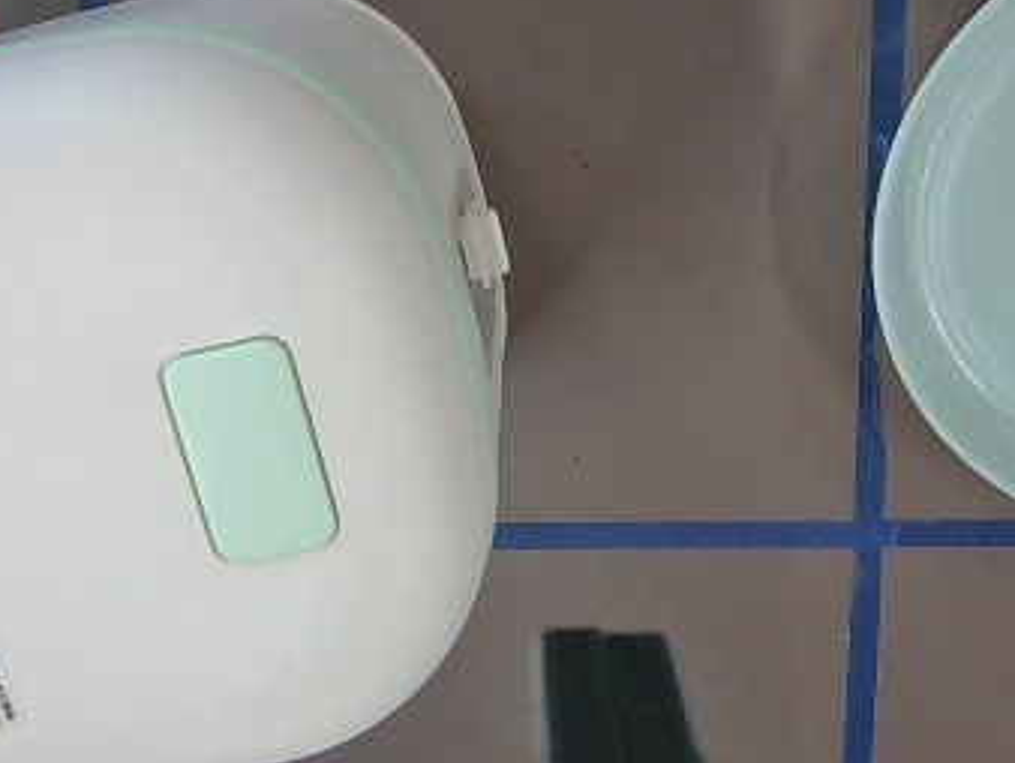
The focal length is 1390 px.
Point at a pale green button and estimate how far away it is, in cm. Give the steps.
Location: (235, 398)
Endpoints: (218, 346), (282, 553)
Apparent span = sqrt((282 - 218)^2 + (553 - 346)^2) = 217 px
Real span ≈ 4.4 cm
Distance = focal length * real span / apparent span = 1390 * 4.4 / 217 = 28.2 cm
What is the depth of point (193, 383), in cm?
26.2
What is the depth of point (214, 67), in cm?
26.5
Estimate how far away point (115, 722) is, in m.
0.284
